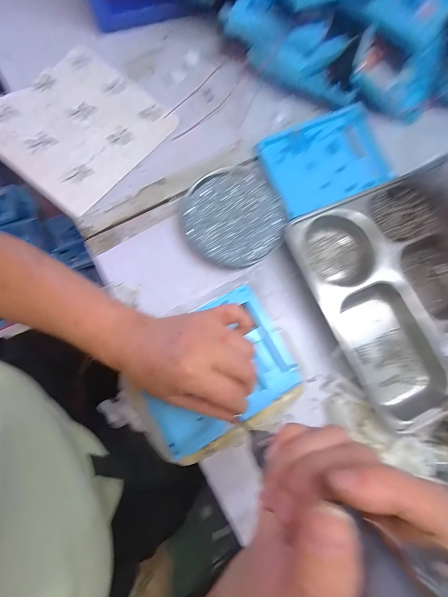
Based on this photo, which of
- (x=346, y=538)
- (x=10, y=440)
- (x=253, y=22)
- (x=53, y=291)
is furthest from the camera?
(x=253, y=22)

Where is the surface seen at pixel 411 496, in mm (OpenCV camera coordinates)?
(69, 73, 112)

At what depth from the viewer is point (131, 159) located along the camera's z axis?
43.0 centimetres

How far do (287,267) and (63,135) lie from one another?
14.46 inches

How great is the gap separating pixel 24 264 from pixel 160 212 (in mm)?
186

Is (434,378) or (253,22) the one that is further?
(253,22)

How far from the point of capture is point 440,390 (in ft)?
1.191

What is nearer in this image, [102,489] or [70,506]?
[70,506]

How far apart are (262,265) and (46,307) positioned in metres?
0.255

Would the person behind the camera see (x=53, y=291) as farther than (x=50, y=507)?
Yes

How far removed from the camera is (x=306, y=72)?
0.430 m

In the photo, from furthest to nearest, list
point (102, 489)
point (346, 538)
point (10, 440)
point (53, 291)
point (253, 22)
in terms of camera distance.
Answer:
point (253, 22)
point (102, 489)
point (53, 291)
point (10, 440)
point (346, 538)

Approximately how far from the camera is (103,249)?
1.325 ft

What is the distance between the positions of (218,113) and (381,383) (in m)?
0.440

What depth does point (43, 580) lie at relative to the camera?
194 mm

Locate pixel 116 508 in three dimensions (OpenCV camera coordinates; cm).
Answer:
(-13.1, 25.6, 37.0)

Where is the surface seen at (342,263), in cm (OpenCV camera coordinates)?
(16.3, -4.8, 41.5)

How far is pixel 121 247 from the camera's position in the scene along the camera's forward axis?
1.338 feet

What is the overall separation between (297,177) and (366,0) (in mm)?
224

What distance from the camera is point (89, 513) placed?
0.857 feet

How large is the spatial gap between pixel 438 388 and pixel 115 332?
0.374 meters

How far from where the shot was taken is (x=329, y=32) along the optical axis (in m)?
0.414

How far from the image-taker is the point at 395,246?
0.397m
